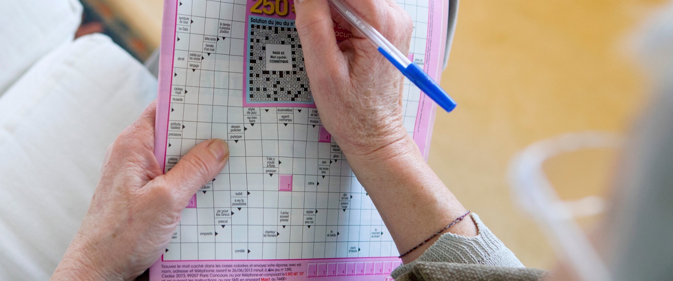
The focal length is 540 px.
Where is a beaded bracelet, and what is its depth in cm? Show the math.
Location: (435, 234)
Edge pixels: (398, 258), (469, 212)
Apparent size = sqrt((469 - 398)^2 + (258 - 212)^2) = 85 px
Actual size ≈ 6.6 cm
Depth = focal length * actual size / apparent size = 540 * 6.6 / 85 = 41.9 cm
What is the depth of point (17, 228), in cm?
50.4
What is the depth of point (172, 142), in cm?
42.4
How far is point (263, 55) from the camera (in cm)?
44.0
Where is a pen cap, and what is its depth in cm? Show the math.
Location: (429, 87)
Edge pixels: (407, 66), (453, 109)
Apparent size = sqrt((453 - 407)^2 + (109 - 66)^2) = 63 px
Actual size ≈ 4.5 cm
Depth = focal length * actual size / apparent size = 540 * 4.5 / 63 = 38.6 cm
